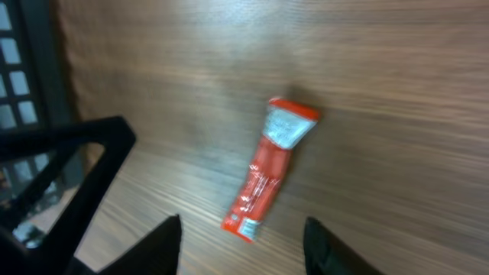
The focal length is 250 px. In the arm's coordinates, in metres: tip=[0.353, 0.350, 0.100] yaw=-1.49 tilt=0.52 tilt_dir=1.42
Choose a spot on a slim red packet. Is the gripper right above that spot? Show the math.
Slim red packet: at (293, 118)
Going straight down, the gripper lands at: (314, 144)
Error right in the picture ≈ -0.013 m
Error up in the picture ≈ 0.022 m
Picture right, in the arm's axes = (cos(yaw), sin(yaw)) = (cos(-1.49), sin(-1.49)) = (0.081, -0.997)
Picture up, in the arm's axes = (-sin(yaw), cos(yaw)) = (0.997, 0.081)
Move = error right · picture right + error up · picture up = -0.013 · (0.081, -0.997) + 0.022 · (0.997, 0.081) = (0.021, 0.015) m
Target = tip + move = (0.353, 0.350) + (0.021, 0.015) = (0.374, 0.365) m
Distance to move = √(0.021² + 0.015²) = 0.026 m
Lined up (within 0.02 m)? 0.026 ≥ 0.02, so no
